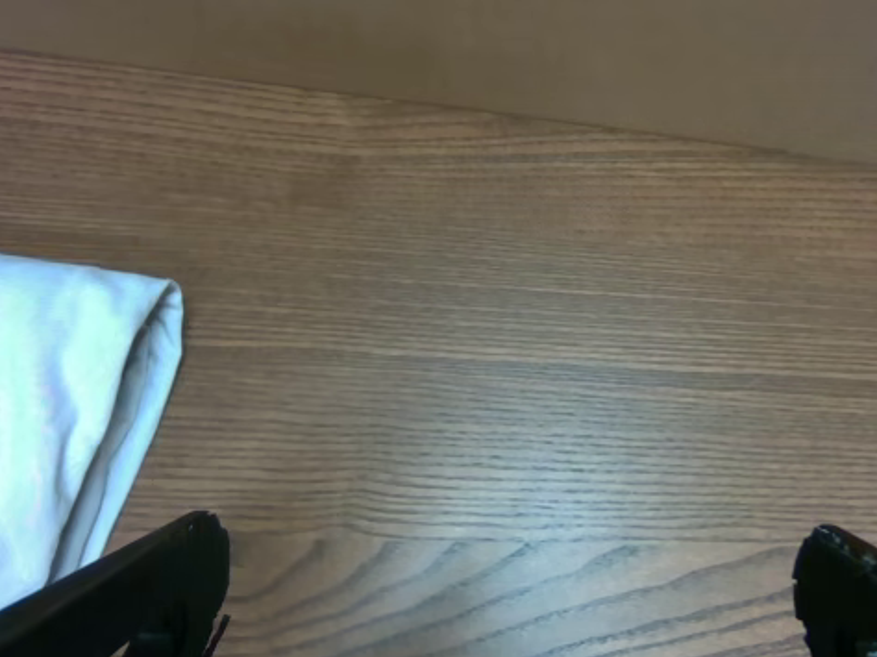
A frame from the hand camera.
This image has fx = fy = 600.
Compared with the fingertips, the cloth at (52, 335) sits off to the side by 18 centimeters to the left.
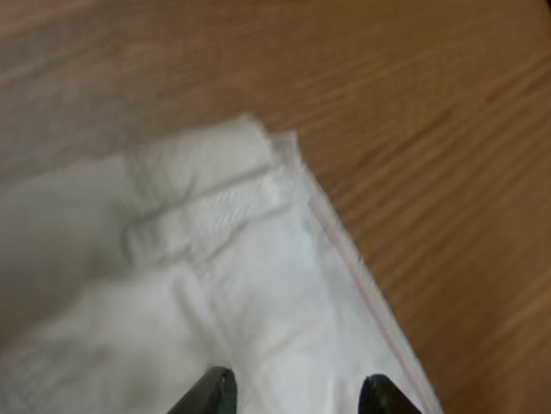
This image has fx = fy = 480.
Compared with the fingertips, the cloth at (45, 297) sits off to the side by 9 centimeters to the left.
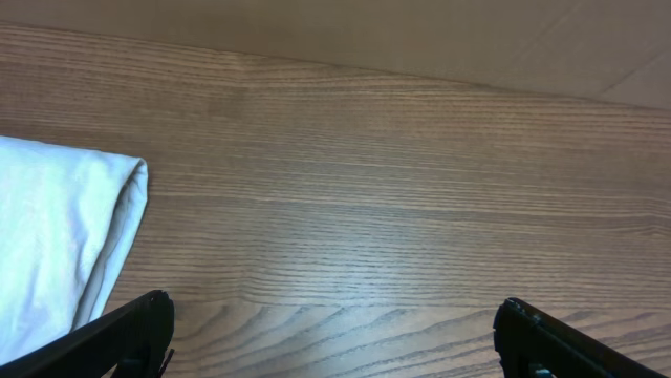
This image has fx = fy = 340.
Compared with the fingertips, the cloth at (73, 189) sits off to the side by 18 centimeters to the left.
